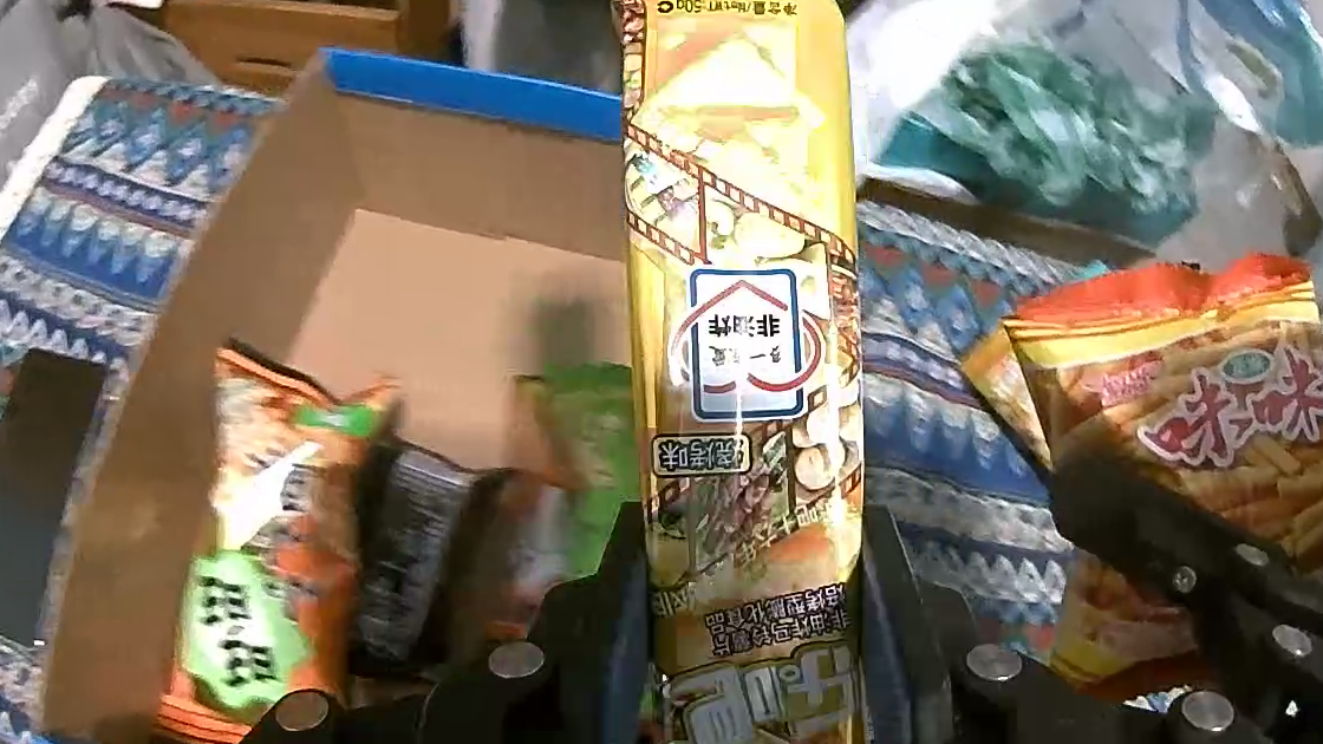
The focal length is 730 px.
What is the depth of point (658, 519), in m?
0.11
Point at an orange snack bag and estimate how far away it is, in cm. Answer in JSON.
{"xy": [1188, 374], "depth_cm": 13.2}
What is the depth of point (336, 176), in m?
0.32
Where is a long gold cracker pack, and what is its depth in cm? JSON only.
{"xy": [736, 86], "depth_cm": 12.1}
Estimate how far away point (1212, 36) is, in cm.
46.6
